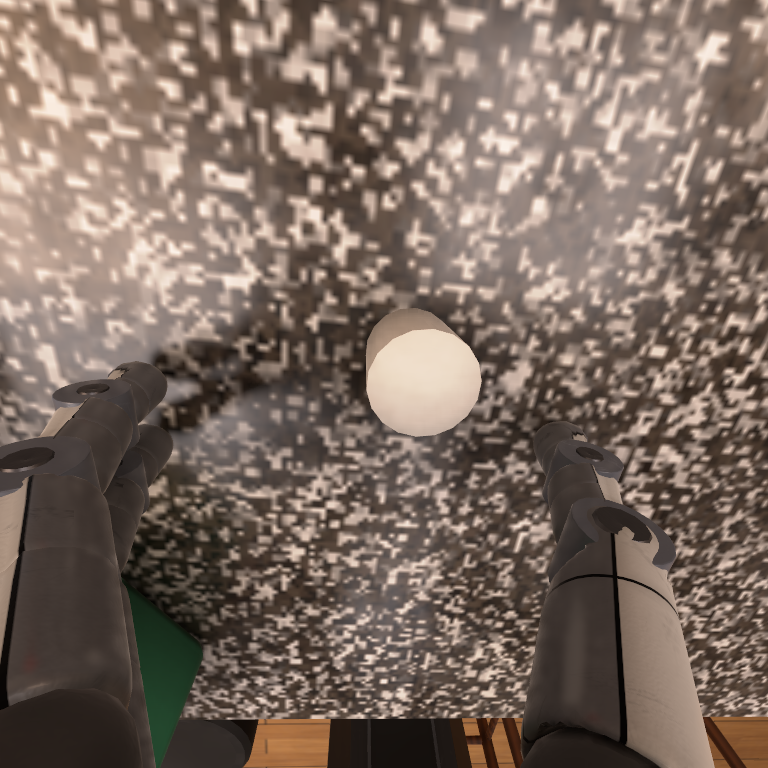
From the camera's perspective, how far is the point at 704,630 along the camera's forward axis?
197 millimetres

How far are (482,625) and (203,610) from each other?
0.14 meters

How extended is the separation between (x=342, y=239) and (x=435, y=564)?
14.8cm

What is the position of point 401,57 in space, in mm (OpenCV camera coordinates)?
(5, -91, 98)

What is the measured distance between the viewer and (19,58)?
9.4 centimetres

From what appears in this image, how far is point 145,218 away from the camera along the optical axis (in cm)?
10.9

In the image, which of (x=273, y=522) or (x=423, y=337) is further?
(x=273, y=522)

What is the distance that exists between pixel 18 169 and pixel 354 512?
0.16 m

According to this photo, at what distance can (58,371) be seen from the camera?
12.5 cm

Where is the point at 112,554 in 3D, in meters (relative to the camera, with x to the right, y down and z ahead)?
(-0.042, 0.026, 0.054)

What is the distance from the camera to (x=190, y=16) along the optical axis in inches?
3.64

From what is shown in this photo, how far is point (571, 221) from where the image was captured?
11.6cm

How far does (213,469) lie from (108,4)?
14.2cm

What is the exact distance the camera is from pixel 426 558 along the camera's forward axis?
0.545ft

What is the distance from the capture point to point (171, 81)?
9.7cm

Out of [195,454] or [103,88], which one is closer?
[103,88]

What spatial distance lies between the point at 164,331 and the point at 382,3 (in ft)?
0.38

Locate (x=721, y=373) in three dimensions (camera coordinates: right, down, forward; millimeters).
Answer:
(133, -4, 139)

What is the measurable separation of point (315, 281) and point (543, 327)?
0.08 meters

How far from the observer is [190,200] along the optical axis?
108 millimetres

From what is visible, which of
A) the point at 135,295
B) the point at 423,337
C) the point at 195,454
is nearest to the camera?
the point at 423,337

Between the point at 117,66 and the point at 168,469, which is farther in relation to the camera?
the point at 168,469

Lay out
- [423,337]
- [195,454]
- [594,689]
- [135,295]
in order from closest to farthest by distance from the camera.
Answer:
1. [594,689]
2. [423,337]
3. [135,295]
4. [195,454]
